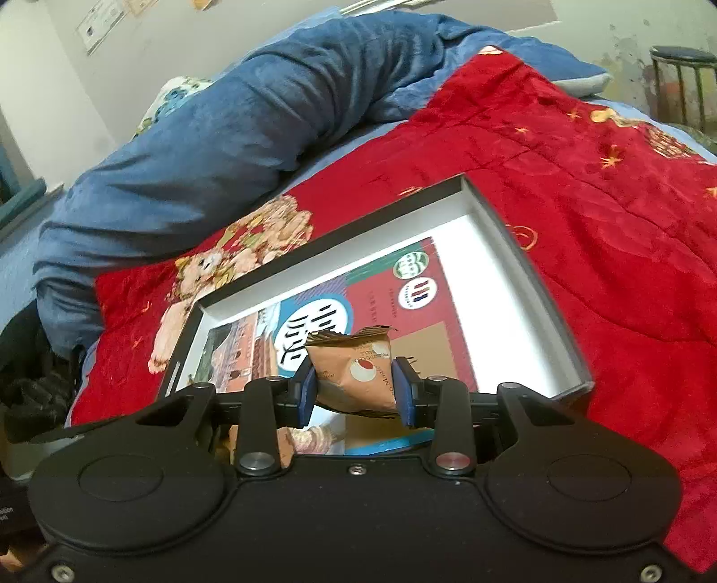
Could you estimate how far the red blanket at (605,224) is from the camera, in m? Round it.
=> ~0.20 m
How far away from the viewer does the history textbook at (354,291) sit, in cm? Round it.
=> ~28 cm
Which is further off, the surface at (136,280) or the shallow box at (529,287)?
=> the surface at (136,280)
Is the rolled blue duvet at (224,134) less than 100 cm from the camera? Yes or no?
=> yes
